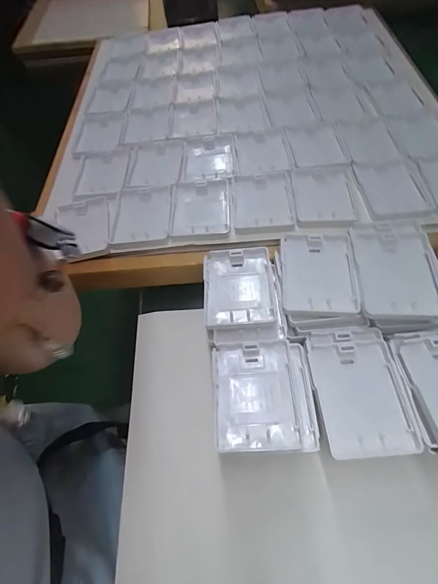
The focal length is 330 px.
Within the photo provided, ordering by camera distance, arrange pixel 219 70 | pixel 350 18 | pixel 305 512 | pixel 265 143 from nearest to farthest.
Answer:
pixel 305 512 < pixel 265 143 < pixel 219 70 < pixel 350 18

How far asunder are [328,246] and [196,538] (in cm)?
28.6

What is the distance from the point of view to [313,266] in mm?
318

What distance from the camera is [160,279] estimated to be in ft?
1.226

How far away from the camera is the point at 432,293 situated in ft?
0.903

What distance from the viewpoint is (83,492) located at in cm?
30.9

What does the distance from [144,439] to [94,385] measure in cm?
19.5

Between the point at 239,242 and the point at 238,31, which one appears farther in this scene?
the point at 238,31

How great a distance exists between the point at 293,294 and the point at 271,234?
0.082 m

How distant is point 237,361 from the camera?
285mm

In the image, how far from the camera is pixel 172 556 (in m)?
0.268

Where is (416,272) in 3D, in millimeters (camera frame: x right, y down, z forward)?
(173, -17, 287)

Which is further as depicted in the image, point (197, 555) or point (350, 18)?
point (350, 18)

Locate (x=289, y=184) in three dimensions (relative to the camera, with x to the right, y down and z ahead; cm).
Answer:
(8.4, -12.9, 39.1)

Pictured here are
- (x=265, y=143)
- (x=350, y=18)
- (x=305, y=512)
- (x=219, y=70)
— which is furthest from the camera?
(x=350, y=18)

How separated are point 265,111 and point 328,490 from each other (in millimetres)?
457

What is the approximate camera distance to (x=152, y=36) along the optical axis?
646mm

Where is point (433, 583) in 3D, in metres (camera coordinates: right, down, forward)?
(0.154, 0.209, 0.235)

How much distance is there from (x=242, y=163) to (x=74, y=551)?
1.386ft

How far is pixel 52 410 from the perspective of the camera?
403 mm

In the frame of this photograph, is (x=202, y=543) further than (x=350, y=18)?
No

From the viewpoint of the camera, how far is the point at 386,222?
324 millimetres

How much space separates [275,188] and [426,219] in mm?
166
